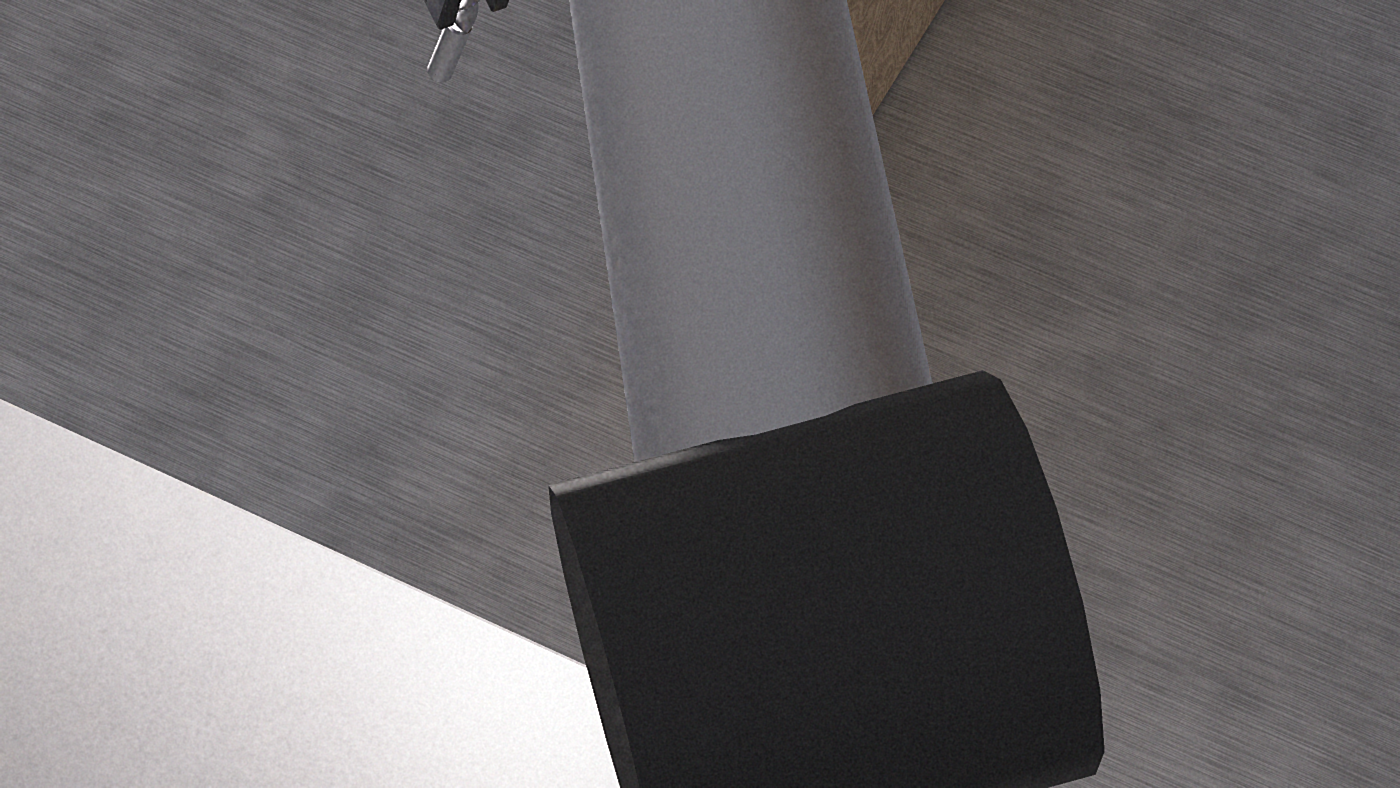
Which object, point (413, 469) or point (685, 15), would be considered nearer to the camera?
point (685, 15)

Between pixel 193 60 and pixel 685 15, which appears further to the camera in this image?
pixel 193 60

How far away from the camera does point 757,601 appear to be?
0.797 metres

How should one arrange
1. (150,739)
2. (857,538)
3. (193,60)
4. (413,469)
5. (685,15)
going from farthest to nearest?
(193,60), (413,469), (150,739), (685,15), (857,538)

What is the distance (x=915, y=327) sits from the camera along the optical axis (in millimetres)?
891

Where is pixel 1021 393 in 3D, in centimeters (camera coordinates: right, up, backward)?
(20.6, 0.0, -270.5)

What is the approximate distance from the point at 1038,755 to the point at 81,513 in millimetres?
866

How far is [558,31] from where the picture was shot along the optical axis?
9.449ft

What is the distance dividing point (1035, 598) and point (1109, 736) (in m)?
1.789

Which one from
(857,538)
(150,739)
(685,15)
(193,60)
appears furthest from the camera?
(193,60)

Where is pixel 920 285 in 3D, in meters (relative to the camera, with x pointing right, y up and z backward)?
(0.144, 0.071, -2.754)

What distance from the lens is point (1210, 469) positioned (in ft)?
8.752

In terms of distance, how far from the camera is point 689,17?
3.078 feet

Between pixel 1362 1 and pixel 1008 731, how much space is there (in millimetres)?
2108

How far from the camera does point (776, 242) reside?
878 mm

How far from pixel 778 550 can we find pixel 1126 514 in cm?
187.0

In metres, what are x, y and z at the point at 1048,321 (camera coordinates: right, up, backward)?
(0.226, 0.047, -2.733)

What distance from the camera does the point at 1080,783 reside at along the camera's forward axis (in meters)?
2.556

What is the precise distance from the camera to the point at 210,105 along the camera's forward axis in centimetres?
286.4

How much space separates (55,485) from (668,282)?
793 mm

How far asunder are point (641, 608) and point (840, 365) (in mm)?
82

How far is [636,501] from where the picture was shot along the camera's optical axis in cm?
81.3
